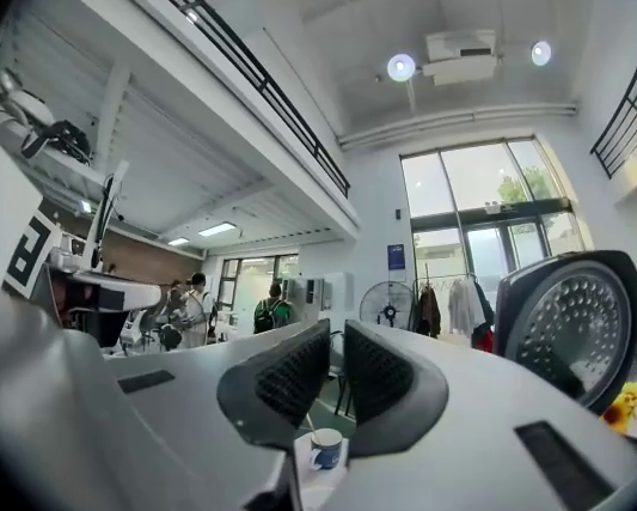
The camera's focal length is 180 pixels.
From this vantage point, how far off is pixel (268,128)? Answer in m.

1.46

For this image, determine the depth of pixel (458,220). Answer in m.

2.67

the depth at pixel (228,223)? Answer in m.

2.83

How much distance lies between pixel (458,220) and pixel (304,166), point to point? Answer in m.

2.82

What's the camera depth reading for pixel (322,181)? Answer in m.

2.21

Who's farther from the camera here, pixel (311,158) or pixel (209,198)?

pixel (209,198)

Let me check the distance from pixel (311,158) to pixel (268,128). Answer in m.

0.66

